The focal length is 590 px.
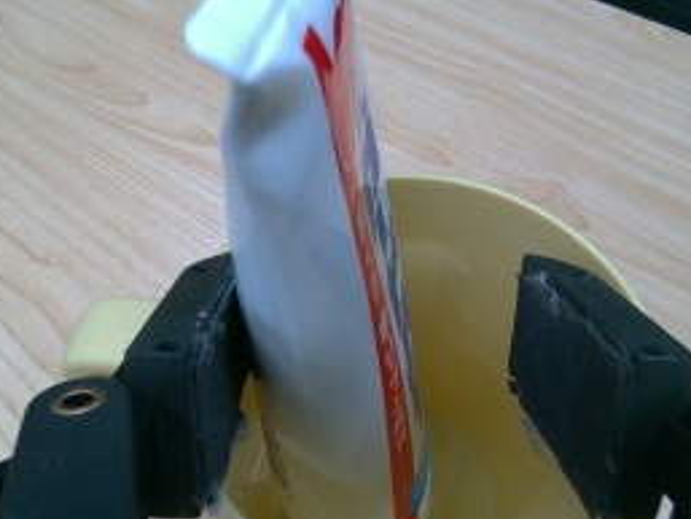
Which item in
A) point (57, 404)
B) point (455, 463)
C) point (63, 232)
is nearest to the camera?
point (57, 404)

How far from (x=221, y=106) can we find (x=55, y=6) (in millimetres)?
145

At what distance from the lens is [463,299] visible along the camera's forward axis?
14.3cm

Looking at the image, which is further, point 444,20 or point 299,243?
point 444,20

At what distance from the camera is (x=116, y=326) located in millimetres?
115

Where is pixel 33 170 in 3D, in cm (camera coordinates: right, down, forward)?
(-14.5, -4.1, 26.9)

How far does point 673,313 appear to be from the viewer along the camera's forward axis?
0.228 m

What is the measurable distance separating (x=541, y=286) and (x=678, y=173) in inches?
8.83

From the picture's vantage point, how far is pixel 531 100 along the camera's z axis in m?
0.305

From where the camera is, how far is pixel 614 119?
0.297 meters

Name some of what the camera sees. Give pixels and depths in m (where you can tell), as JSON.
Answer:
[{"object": "white tube", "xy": [305, 267], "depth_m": 0.073}, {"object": "pale yellow cup", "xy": [517, 246]}]

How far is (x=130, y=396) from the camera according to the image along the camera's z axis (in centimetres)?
6.9

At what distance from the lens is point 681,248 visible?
24.7 centimetres

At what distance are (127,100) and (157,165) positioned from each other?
2.07 inches

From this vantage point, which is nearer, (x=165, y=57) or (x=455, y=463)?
(x=455, y=463)

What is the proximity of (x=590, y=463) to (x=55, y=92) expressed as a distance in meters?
0.311

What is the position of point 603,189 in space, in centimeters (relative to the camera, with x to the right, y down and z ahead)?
(11.7, -3.2, 26.7)

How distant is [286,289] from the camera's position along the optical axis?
0.075 metres
